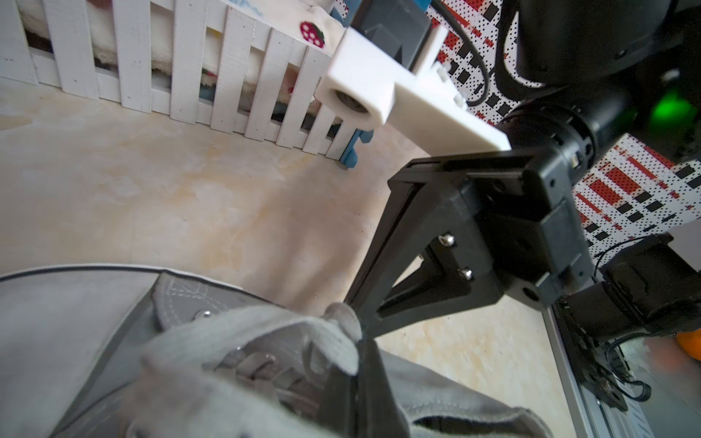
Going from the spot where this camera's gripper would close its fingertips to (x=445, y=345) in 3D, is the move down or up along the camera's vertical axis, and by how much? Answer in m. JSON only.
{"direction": "down", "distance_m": 0.058}

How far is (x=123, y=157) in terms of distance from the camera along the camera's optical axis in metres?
0.174

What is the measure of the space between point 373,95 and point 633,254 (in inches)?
15.45

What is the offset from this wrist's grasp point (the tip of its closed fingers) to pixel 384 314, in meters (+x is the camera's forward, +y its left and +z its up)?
(0.029, -0.015, 0.004)

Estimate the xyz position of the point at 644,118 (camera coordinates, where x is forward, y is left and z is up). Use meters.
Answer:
(0.134, -0.159, 0.050)

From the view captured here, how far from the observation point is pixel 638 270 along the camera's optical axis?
0.286m

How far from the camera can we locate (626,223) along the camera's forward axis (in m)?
0.544

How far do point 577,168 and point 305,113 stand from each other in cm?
22.2

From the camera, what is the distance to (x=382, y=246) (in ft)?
0.397

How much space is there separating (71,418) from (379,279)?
0.361 feet

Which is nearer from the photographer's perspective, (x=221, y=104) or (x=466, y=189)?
(x=466, y=189)

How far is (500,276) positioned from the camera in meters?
0.126

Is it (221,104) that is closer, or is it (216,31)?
(216,31)

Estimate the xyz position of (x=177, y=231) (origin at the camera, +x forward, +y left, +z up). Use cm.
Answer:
(16.3, 11.7, -0.9)

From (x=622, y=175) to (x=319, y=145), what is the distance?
2.075ft

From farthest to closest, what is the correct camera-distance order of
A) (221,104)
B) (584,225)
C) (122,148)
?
(584,225) → (221,104) → (122,148)

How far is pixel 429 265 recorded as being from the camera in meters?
0.136

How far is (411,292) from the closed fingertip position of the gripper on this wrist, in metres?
0.049

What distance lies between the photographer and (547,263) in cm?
10.8

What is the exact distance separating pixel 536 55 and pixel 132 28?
0.255 meters

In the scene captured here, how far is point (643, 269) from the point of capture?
284mm

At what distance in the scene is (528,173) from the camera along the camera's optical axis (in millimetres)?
95

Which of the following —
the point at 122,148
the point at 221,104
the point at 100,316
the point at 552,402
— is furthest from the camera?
the point at 552,402

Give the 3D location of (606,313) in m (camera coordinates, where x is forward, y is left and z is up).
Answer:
(0.316, -0.324, -0.117)

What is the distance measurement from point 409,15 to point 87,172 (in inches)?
8.10

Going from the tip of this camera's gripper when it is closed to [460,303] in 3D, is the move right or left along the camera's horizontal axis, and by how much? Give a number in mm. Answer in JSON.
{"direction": "right", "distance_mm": 55}

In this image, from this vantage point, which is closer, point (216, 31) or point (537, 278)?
point (537, 278)
